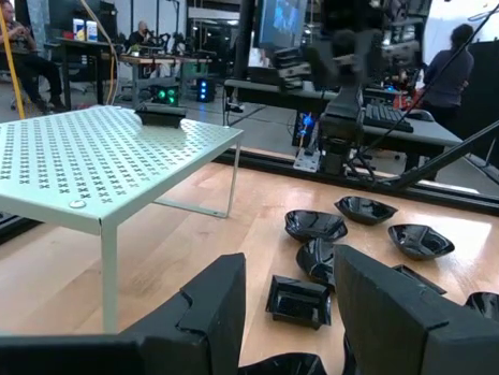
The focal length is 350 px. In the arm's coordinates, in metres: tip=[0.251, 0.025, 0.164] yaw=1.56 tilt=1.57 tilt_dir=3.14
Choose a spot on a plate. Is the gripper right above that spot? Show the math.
Plate: pixel (163, 116)
Spot straight below the gripper: below the image
Error right in the image ≈ -0.124 m
Error up in the image ≈ 0.344 m
Image right, in the arm's axes = (cos(yaw), sin(yaw)) = (cos(1.56), sin(1.56)) = (0.011, 1.000)
Image up, in the arm's axes = (-sin(yaw), cos(yaw)) = (-1.000, 0.011)
Move = error right × image right + error up × image up = -0.124 × (0.011, 1.000) + 0.344 × (-1.000, 0.011) = (-0.345, -0.120) m
Target = tip + move = (0.251, 0.025) + (-0.345, -0.120) = (-0.094, -0.095) m
Length of the move = √((-0.345)² + (-0.120)²) = 0.365 m
Lined up (within 0.02 m)? 0.365 ≥ 0.02, so no
